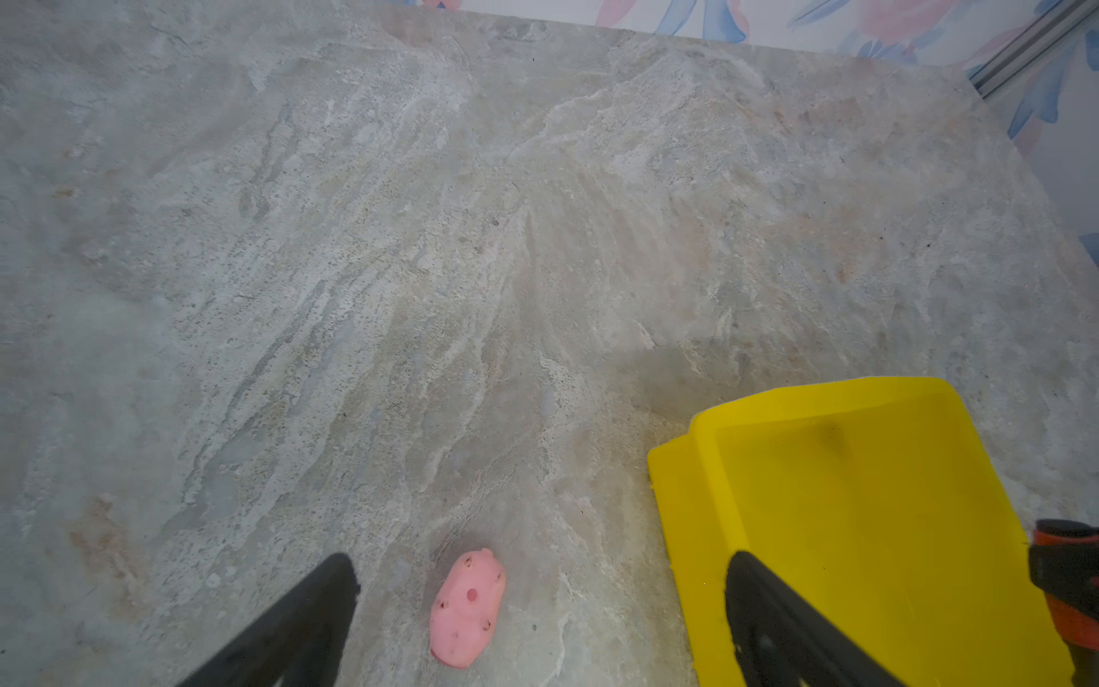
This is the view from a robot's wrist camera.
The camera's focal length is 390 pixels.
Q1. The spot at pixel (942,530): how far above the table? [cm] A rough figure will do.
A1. 4 cm

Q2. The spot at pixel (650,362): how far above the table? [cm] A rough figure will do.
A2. 0 cm

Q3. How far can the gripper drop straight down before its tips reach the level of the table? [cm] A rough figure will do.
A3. 13 cm

